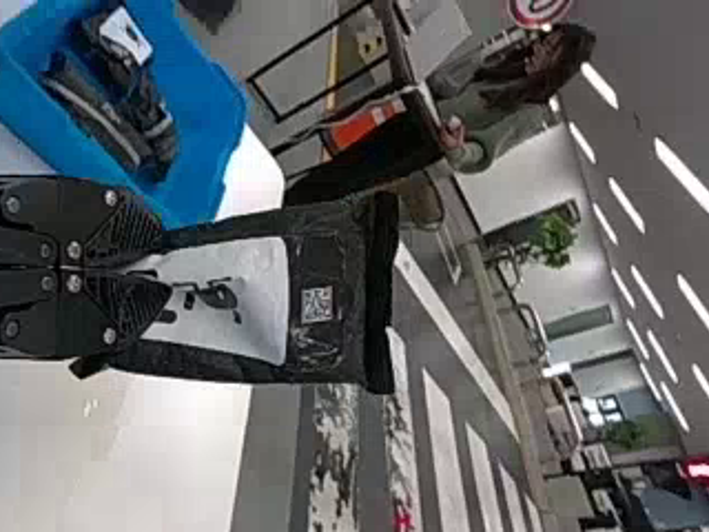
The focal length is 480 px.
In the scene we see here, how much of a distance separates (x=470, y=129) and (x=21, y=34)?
1.78 m

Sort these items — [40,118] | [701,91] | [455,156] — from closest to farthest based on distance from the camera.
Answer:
[40,118], [455,156], [701,91]

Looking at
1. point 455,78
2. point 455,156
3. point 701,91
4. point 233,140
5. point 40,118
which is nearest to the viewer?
point 40,118

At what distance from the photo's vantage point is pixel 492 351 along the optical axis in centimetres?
669.7

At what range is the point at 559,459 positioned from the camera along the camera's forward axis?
6.57 meters

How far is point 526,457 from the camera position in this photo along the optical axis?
6.14 metres

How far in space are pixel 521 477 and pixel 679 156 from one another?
12.268ft

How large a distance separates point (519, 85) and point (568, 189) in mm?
5679

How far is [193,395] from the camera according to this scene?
483mm

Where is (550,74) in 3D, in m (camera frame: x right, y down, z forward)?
(0.729, -0.718, 1.843)

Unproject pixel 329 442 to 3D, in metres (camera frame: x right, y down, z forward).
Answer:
(-0.119, 0.802, 2.185)

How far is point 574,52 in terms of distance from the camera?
5.903ft

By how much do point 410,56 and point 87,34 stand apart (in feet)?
4.78

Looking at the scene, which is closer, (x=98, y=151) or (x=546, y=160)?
(x=98, y=151)

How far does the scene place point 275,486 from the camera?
5.697 ft

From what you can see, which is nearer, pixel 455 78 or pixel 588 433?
pixel 455 78

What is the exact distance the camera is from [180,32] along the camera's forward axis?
60.2 cm

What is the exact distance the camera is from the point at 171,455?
431mm

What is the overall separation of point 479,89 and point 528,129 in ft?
0.89

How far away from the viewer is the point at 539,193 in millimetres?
7134

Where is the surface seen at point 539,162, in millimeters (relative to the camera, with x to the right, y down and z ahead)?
(2637, -1481, 7083)

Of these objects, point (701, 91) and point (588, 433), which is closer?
point (701, 91)

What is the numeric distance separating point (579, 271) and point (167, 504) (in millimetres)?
7523
